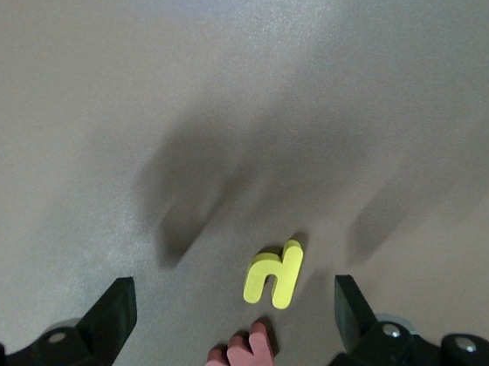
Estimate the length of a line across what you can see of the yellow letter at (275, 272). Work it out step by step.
True size: about 2.3 cm
Edge pixels: (250, 265), (297, 278)
Size in the image = sqrt((297 - 250)^2 + (278 - 265)^2) = 49 px
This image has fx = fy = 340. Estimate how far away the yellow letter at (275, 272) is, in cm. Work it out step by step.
Depth = focal length * true size / size in the image = 340 * 2.3 / 49 = 16.0 cm
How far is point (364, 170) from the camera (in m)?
0.158
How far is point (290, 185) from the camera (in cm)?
15.9
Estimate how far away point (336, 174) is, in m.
0.158
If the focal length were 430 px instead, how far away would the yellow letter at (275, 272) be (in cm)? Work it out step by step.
Depth = focal length * true size / size in the image = 430 * 2.3 / 49 = 20.2 cm
